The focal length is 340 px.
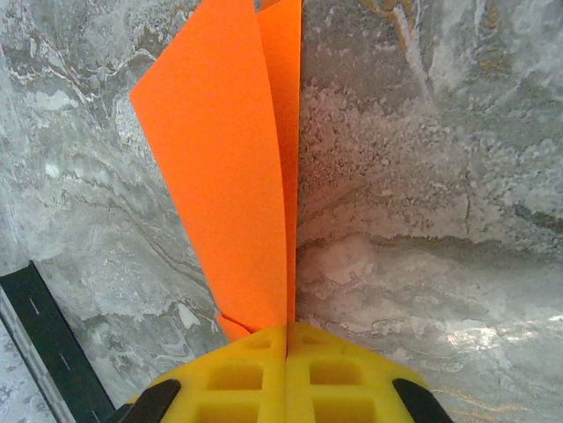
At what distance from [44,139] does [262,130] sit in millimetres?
238

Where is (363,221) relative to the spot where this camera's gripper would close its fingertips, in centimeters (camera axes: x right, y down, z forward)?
(2.5, -3.2, 1.7)

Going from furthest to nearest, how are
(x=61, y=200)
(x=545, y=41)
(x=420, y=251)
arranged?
(x=61, y=200)
(x=420, y=251)
(x=545, y=41)

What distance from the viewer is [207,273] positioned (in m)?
0.178

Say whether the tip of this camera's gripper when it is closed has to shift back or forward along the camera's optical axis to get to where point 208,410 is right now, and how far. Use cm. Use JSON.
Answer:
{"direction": "back", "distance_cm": 3.5}

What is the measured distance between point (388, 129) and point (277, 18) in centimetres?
4.8

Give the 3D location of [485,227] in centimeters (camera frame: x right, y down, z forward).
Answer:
(5.2, 0.4, 8.8)

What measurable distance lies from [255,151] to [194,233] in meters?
0.065

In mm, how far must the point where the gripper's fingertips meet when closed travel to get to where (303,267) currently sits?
45

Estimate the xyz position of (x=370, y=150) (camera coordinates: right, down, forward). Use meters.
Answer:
(0.026, -0.018, 0.101)

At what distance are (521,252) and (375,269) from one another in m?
0.042

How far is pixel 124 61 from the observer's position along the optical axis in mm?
165

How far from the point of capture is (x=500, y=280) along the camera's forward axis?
0.295 ft

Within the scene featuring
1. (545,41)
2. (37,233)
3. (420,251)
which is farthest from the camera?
(37,233)

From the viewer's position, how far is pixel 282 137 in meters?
0.119

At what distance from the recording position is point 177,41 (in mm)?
133

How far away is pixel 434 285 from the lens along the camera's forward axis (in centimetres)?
10.3

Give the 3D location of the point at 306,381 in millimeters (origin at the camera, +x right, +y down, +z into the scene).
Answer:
(4, 31, 63)

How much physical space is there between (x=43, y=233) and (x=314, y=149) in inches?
14.79

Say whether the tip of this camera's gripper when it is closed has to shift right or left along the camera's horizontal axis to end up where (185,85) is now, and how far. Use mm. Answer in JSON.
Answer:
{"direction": "left", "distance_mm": 40}

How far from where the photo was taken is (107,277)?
0.284 metres

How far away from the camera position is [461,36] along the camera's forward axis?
7.8 cm

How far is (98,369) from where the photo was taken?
0.423 metres

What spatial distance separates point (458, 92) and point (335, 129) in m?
0.036

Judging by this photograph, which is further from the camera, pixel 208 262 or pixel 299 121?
pixel 208 262

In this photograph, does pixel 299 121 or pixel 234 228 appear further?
pixel 234 228

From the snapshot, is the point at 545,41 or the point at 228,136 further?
the point at 228,136
